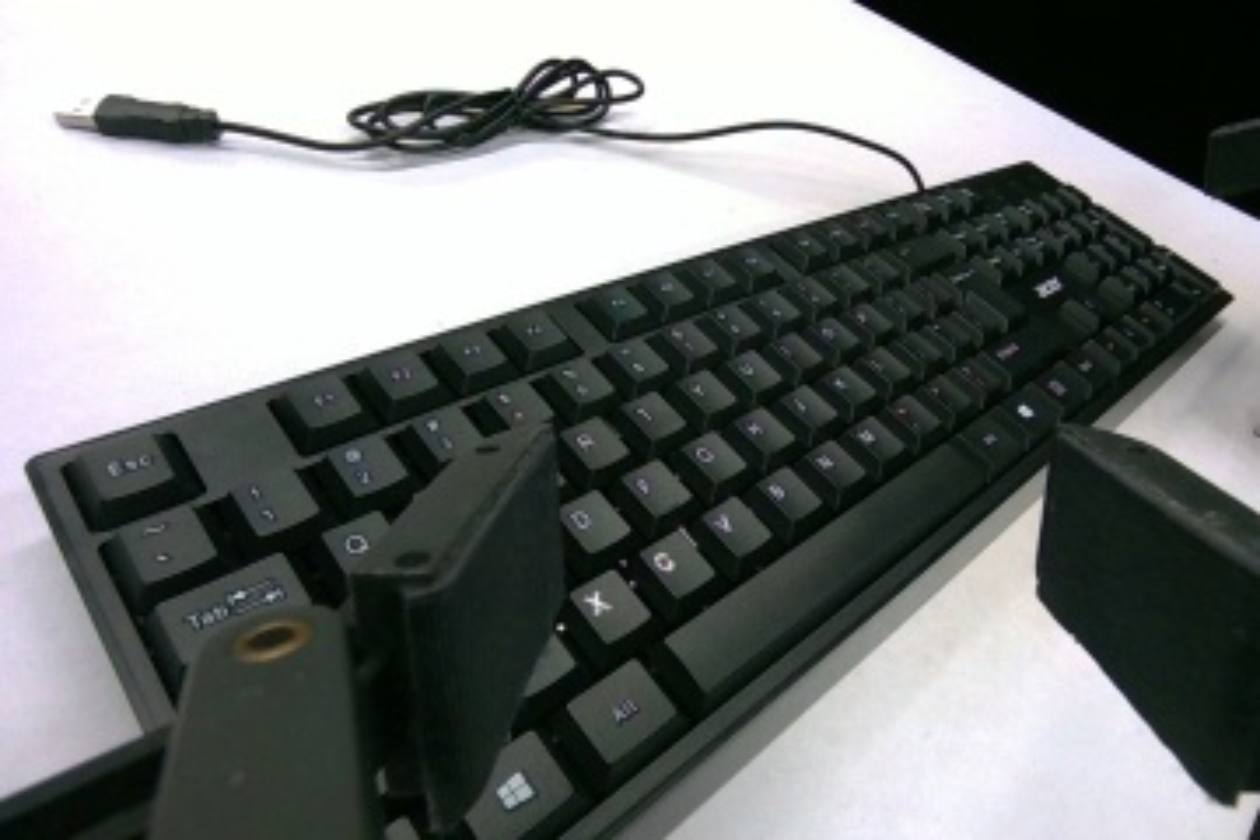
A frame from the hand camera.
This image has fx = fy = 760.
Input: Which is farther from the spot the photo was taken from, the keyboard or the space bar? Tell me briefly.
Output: Looks like the keyboard.
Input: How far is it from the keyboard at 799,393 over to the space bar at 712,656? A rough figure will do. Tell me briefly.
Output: It's about 9 centimetres.
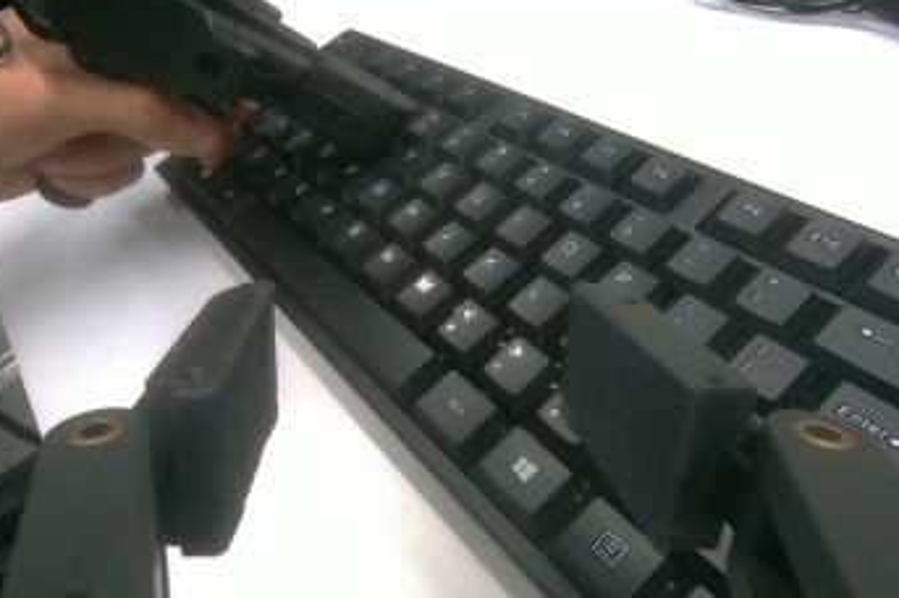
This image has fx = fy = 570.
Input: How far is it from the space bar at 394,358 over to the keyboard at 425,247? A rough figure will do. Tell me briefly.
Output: It's about 4 centimetres.
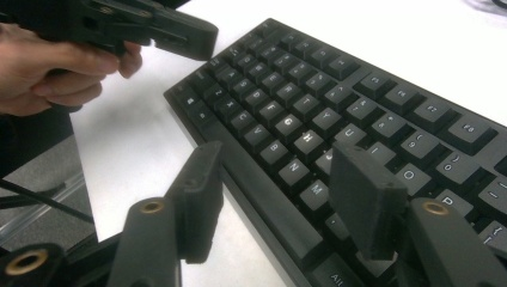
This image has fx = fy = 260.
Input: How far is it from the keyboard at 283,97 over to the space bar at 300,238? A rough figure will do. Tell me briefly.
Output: It's about 10 centimetres.
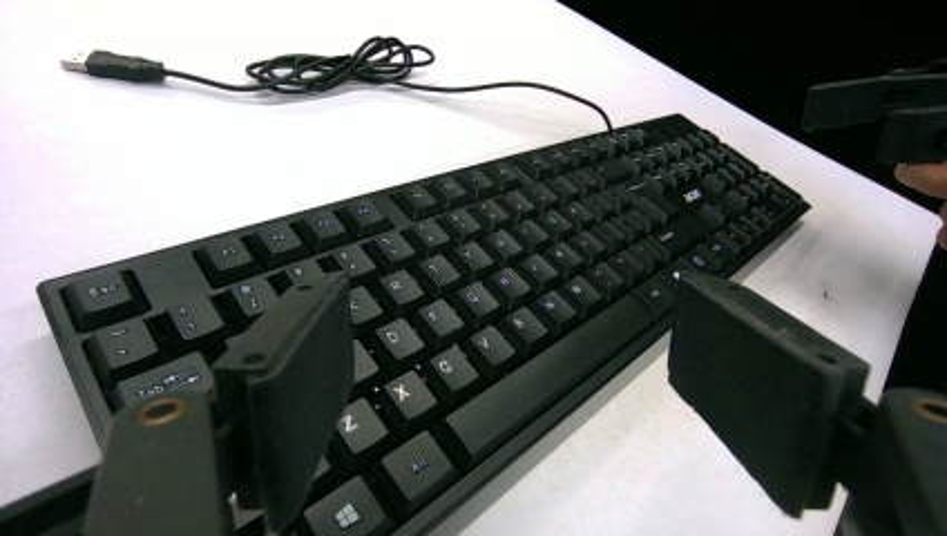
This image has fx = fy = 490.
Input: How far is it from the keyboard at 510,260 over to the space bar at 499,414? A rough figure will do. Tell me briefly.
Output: It's about 8 centimetres.
